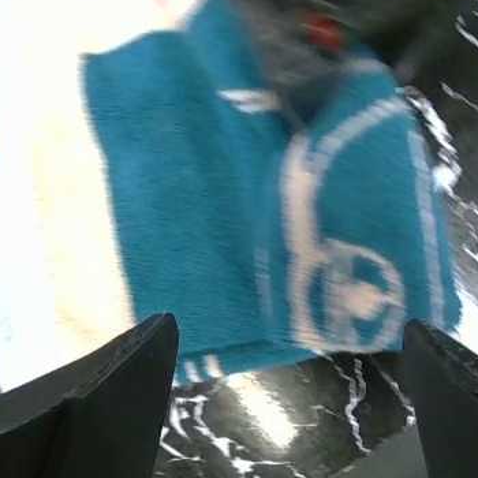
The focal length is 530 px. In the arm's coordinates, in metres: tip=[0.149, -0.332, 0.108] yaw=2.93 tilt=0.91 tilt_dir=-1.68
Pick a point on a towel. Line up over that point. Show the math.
Towel: at (141, 183)
Going straight down, the gripper lands at: (303, 328)
Error right in the picture ≈ -0.079 m
Error up in the picture ≈ 0.059 m
Picture right, in the arm's axes = (cos(yaw), sin(yaw)) = (cos(2.93), sin(2.93)) = (-0.978, 0.210)
Picture up, in the arm's axes = (-sin(yaw), cos(yaw)) = (-0.210, -0.978)
Move = error right × picture right + error up × picture up = -0.079 × (-0.978, 0.210) + 0.059 × (-0.210, -0.978) = (0.065, -0.074) m
Target = tip + move = (0.149, -0.332) + (0.065, -0.074) = (0.214, -0.406) m
Distance to move = √(0.065² + (-0.074)²) = 0.098 m
Lined up before the move (within 0.02 m)? 0.098 ≥ 0.02, so no
